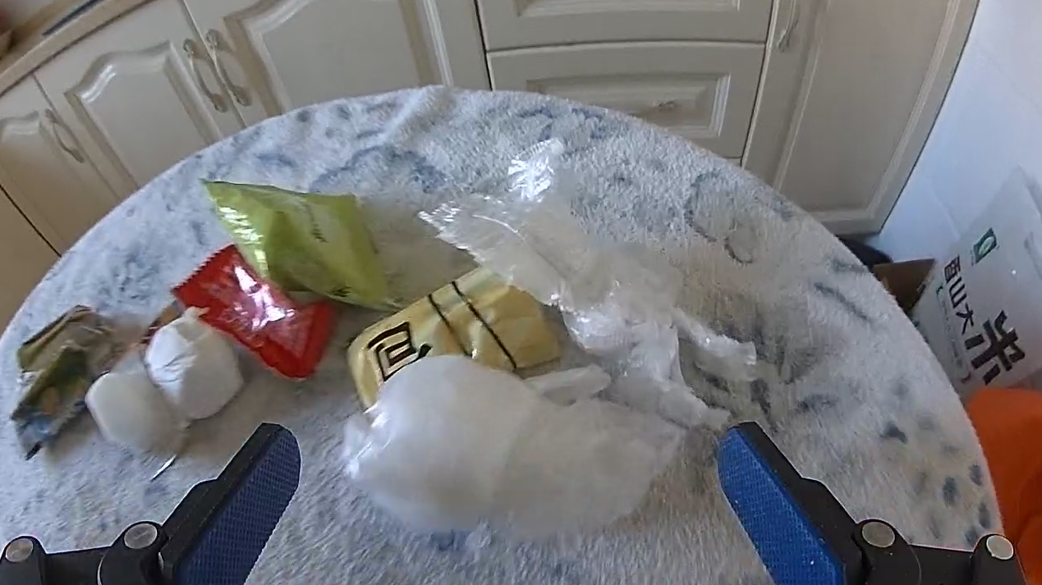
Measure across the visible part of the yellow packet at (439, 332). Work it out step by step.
Actual span ≈ 6.7 cm
Edge pixels: (348, 352), (546, 311)
Span in pixels = √((546 − 348)² + (352 − 311)²) = 202 px
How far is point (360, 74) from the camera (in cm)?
64.0
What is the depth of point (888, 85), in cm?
60.2
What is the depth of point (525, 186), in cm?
14.9
